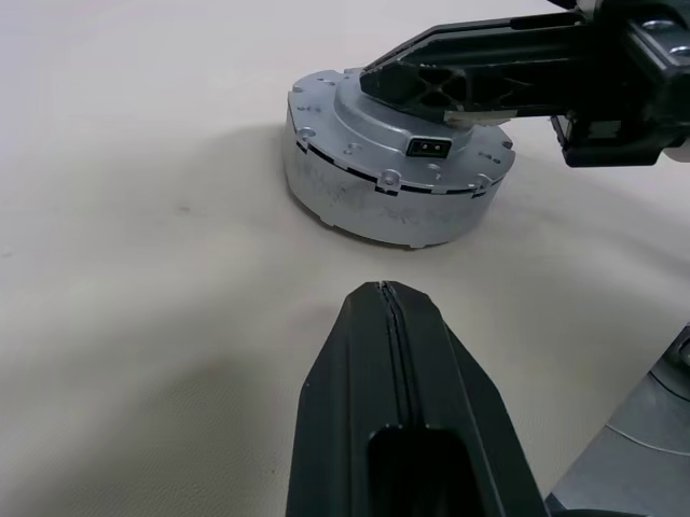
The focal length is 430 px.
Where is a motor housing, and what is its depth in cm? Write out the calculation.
Position in the image: (377, 210)
Edge pixels: (355, 234), (407, 114)
Size in pixels = √((407 - 355)² + (234 - 114)²) = 131 px
Real size ≈ 4.9 cm
Depth = focal length × real size / size in pixels = 430 × 4.9 / 131 = 16.1 cm
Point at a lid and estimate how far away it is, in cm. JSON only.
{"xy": [398, 150], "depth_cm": 15.8}
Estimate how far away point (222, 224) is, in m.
0.16
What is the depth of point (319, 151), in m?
0.15
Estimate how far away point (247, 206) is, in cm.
17.4
